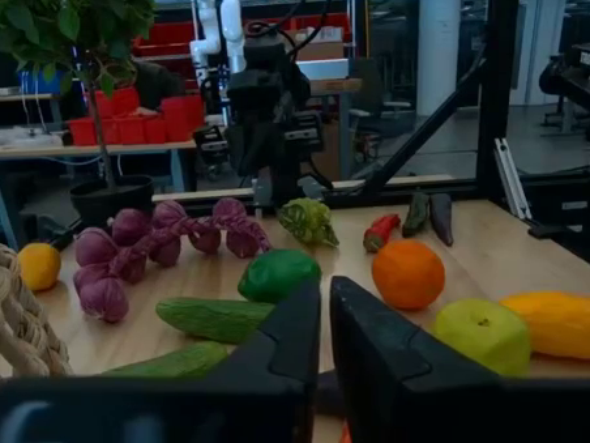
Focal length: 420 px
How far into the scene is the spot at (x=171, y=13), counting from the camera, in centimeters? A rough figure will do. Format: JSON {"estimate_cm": 465}
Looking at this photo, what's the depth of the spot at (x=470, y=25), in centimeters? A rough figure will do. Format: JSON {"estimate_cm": 485}
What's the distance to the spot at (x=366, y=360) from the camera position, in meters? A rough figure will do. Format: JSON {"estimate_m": 0.08}
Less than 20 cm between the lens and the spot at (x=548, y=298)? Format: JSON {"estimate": false}
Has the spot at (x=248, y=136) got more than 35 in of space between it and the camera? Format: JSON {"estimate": false}
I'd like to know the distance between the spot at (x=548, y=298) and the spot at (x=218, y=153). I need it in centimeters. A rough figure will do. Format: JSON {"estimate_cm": 45}
